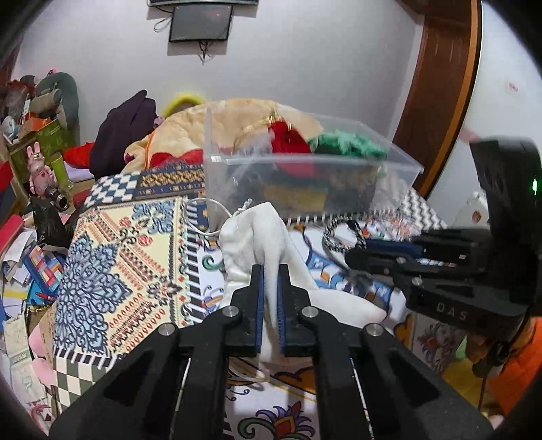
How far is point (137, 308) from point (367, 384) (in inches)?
6.00

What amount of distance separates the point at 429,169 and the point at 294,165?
6.943ft

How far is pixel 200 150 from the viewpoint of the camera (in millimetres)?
461

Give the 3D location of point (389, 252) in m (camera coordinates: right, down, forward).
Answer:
(0.086, 0.025, 0.135)

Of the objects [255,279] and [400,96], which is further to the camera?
[400,96]

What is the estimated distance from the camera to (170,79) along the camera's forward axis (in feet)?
3.531

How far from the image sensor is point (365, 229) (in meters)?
0.217

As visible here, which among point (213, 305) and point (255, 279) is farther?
point (213, 305)

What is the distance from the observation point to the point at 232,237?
13.4 centimetres

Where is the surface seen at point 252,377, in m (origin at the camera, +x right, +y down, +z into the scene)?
(-0.012, 0.098, 0.101)

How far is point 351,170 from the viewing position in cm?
18.1

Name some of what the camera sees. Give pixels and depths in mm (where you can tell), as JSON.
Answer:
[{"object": "framed dark panel", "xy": [201, 22]}, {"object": "patterned bedspread", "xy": [115, 270], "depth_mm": 139}, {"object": "dark garment", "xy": [125, 132], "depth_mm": 564}, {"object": "white drawstring pouch", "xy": [261, 233], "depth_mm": 122}]

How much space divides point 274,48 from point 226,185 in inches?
61.54

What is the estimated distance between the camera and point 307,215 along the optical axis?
21.5 centimetres

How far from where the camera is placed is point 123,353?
3.63 inches

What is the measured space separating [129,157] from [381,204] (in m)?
0.658

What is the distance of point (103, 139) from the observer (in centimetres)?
53.8

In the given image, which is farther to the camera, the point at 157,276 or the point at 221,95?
the point at 221,95
